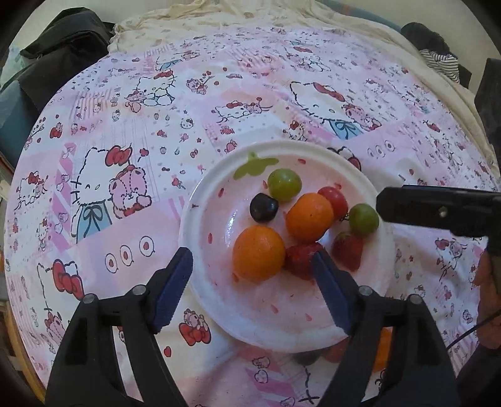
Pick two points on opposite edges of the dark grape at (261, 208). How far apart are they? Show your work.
True size ≈ 2.5 cm
Edge pixels: (250, 202), (275, 215)
Apparent size = √((275 − 250)² + (215 − 202)²) = 28 px
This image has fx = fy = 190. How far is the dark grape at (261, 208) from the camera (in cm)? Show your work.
Depth = focal length × true size / apparent size = 190 × 2.5 / 28 = 17.0 cm
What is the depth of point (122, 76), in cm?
29.2
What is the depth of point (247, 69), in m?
0.29
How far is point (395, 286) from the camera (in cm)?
14.5
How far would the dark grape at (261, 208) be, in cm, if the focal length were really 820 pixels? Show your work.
Depth = focal length × true size / apparent size = 820 × 2.5 / 28 = 73.2 cm
